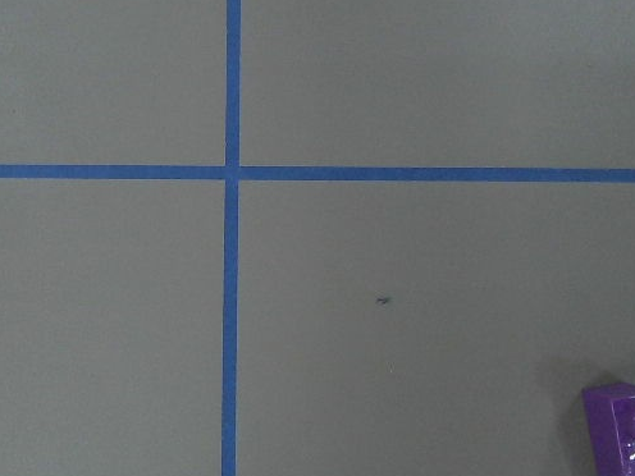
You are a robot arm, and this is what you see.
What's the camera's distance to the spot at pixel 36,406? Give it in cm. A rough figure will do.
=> About 40 cm from the camera.
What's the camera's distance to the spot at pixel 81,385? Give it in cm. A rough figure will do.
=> About 41 cm from the camera.
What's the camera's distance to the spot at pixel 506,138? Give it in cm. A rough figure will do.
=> About 44 cm from the camera.
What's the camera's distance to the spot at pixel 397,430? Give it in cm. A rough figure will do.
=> About 41 cm from the camera.
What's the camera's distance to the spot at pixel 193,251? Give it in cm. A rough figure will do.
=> About 42 cm from the camera.
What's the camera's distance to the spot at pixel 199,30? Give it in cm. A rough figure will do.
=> About 43 cm from the camera.
